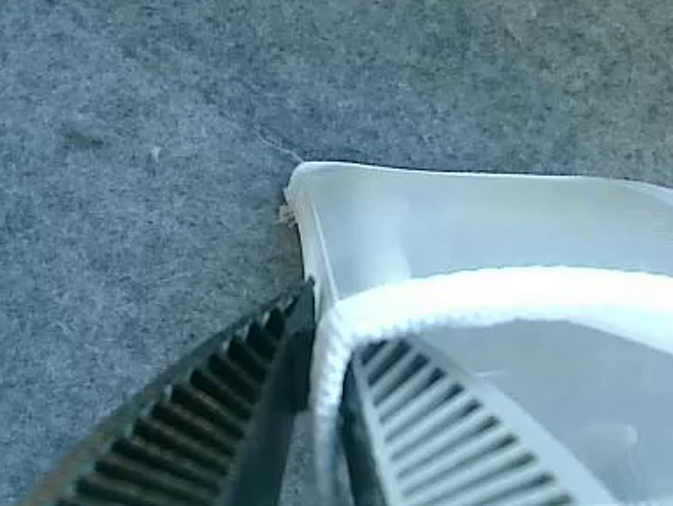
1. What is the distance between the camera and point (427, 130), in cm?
36.6
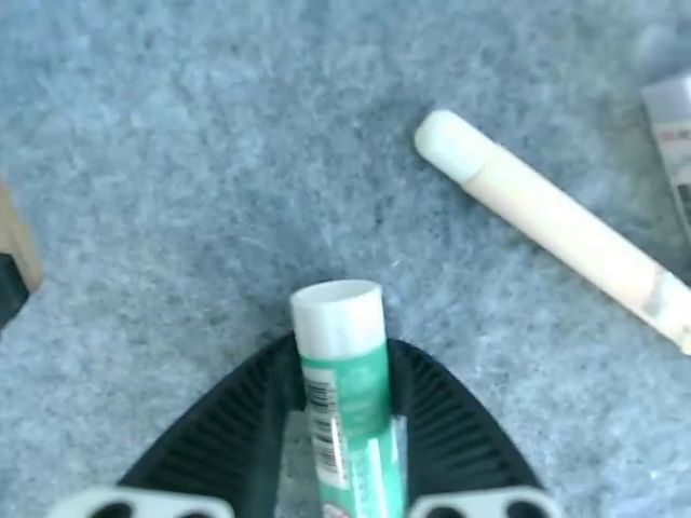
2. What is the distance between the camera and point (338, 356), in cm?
10.1
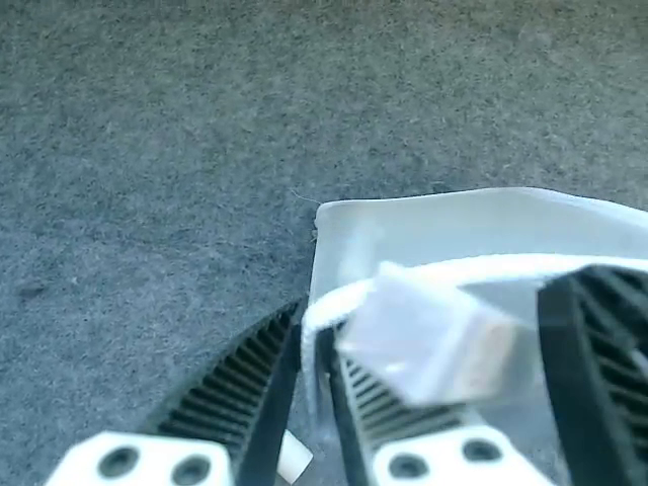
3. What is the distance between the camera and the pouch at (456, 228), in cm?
27.2
